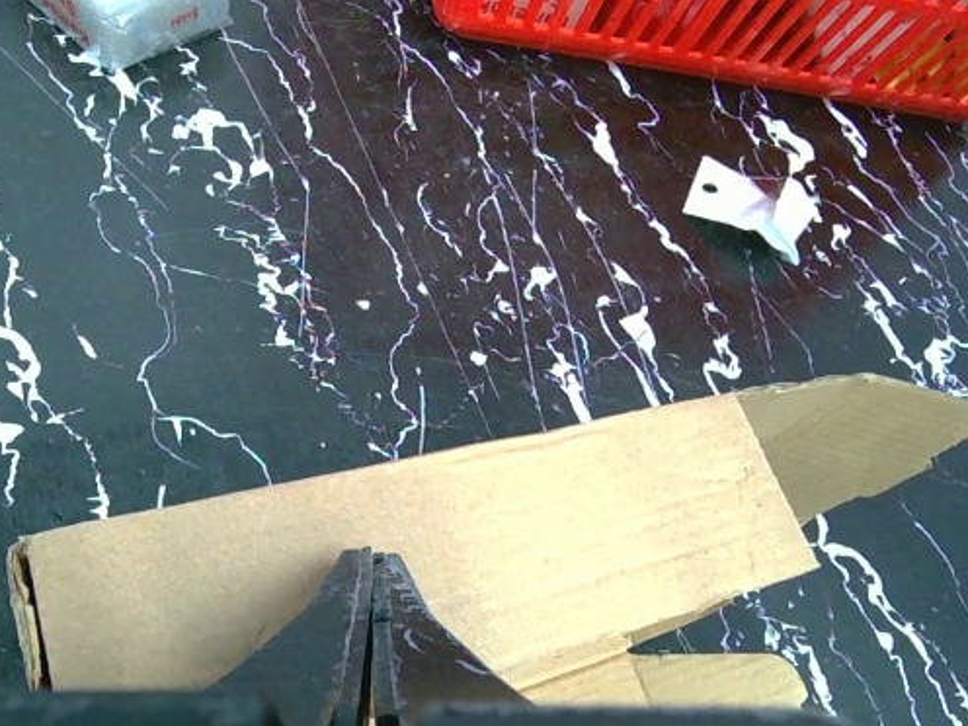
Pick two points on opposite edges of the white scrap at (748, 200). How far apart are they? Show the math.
Real size ≈ 5.9 cm
Endpoints: (696, 176), (806, 227)
Size in the image = sqrt((806 - 696)^2 + (227 - 176)^2) = 121 px
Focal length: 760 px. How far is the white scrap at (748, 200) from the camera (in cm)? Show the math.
Depth = focal length * real size / size in the image = 760 * 5.9 / 121 = 37.1 cm
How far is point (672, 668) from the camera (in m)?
0.253
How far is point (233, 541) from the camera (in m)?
0.148
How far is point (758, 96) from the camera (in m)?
0.425
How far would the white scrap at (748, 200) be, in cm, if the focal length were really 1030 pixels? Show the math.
Depth = focal length * real size / size in the image = 1030 * 5.9 / 121 = 50.2 cm
